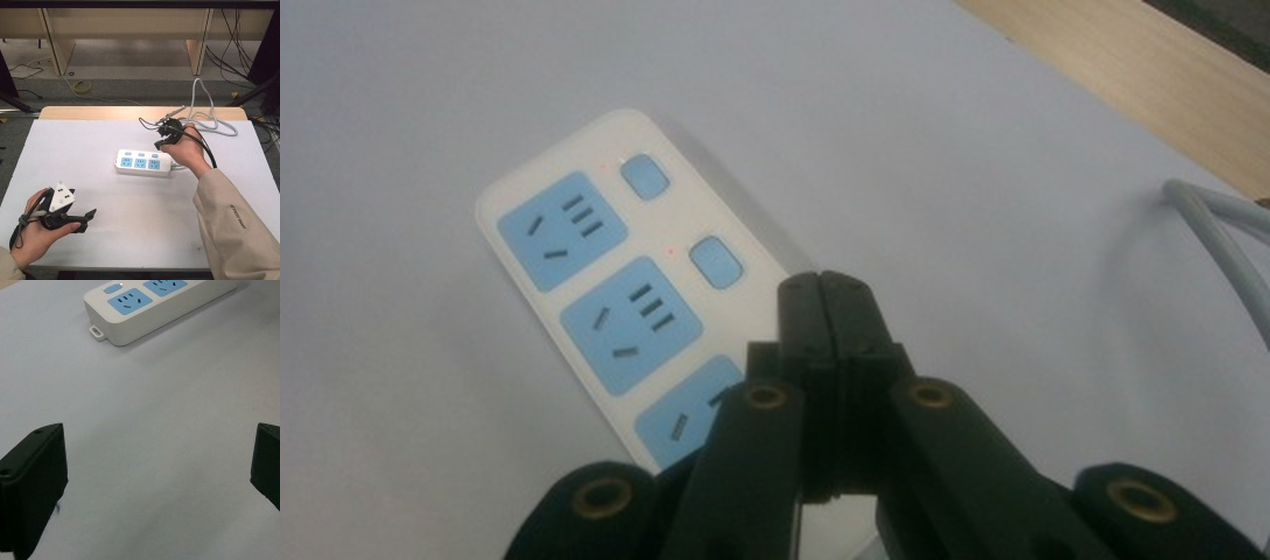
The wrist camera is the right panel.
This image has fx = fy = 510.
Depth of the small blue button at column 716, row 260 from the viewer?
6.5 inches
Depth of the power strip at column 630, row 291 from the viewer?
6.4 inches
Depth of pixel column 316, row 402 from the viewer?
7.0 inches
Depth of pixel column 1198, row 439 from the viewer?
6.9 inches
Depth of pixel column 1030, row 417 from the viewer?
7.0 inches
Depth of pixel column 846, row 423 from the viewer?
3.2 inches
